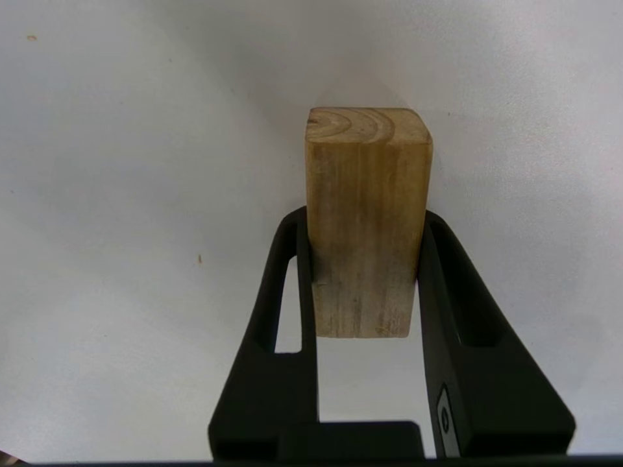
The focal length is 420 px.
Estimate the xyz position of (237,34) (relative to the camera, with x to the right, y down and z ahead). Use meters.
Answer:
(-0.019, -0.052, 0.111)

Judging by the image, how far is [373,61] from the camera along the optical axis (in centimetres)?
11.2

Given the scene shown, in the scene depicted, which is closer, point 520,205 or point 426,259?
point 426,259

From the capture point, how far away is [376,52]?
111mm

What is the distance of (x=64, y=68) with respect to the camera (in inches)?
4.66

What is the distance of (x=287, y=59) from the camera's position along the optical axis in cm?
11.4

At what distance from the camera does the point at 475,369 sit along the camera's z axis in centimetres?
7.0

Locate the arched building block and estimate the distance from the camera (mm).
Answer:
(367, 221), 101 mm

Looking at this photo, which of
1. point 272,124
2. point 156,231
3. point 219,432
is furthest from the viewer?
point 156,231

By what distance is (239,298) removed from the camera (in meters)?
0.16

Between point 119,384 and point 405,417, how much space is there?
130 mm

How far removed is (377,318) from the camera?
115 millimetres

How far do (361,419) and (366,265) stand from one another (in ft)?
0.39

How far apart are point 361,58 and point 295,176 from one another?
39 mm

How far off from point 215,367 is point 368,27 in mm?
141

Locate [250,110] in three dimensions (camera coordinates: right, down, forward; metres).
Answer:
(-0.017, -0.035, 0.121)

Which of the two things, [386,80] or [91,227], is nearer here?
[386,80]

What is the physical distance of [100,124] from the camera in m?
0.13
